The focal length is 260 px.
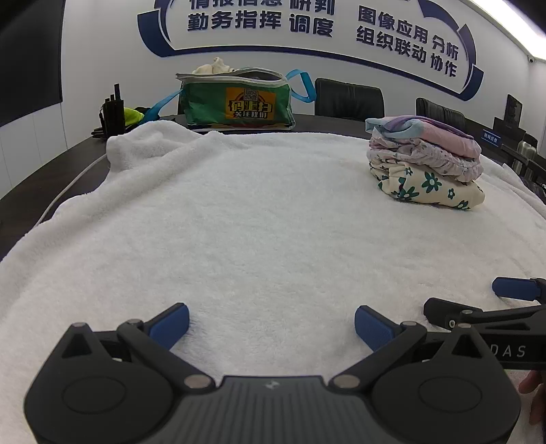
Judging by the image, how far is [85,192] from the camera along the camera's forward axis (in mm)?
292

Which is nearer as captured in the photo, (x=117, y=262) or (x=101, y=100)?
(x=117, y=262)

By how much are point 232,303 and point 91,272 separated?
0.410 ft

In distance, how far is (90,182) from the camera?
1.038 feet

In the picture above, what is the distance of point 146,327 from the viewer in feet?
0.32

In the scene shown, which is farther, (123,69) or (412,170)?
(123,69)

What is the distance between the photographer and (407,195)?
0.956 ft

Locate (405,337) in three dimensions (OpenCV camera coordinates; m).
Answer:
(0.048, 0.033, 0.079)

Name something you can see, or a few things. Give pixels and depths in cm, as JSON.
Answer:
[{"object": "black radio", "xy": [114, 109], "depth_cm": 49.0}, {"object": "white fleece blanket", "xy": [256, 222], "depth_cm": 24.1}, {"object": "green bag", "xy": [239, 102], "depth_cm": 54.2}]

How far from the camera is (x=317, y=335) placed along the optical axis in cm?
14.5

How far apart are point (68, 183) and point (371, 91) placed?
1.74 meters

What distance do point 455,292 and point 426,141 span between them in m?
0.19

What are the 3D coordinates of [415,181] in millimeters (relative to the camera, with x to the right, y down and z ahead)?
(179, -83, 277)

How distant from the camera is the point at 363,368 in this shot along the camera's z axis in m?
0.07

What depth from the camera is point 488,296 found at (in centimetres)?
17.1

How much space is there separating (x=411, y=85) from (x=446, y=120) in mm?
1272

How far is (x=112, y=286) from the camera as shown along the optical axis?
0.16 metres

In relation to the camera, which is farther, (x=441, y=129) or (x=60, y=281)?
(x=441, y=129)
